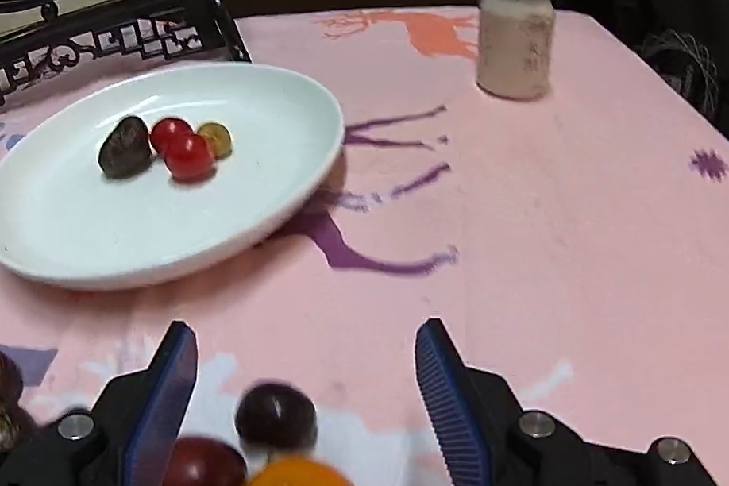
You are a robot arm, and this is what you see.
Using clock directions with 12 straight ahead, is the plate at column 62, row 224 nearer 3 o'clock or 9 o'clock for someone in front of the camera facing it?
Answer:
3 o'clock
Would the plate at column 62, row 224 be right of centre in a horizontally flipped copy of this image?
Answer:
yes
